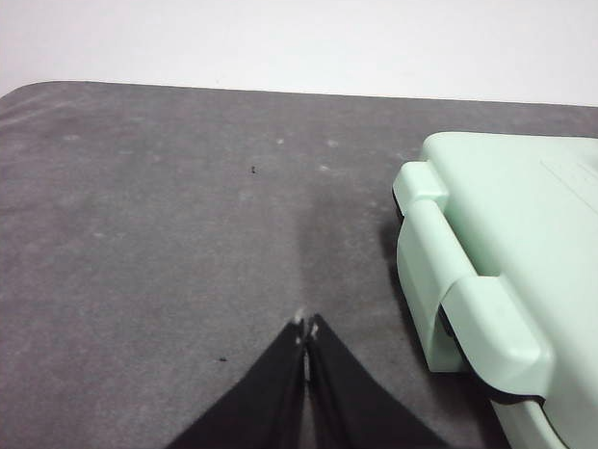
Query: How far into the scene is pixel (457, 252), counting from the camera? Answer in mm.
Result: 229 millimeters
Query: What is the depth value of pixel (297, 378)? Answer in mm.
Result: 97 millimeters
Query: Which of these is closer to the viewer: pixel (98, 367) or pixel (567, 65)?
Result: pixel (98, 367)
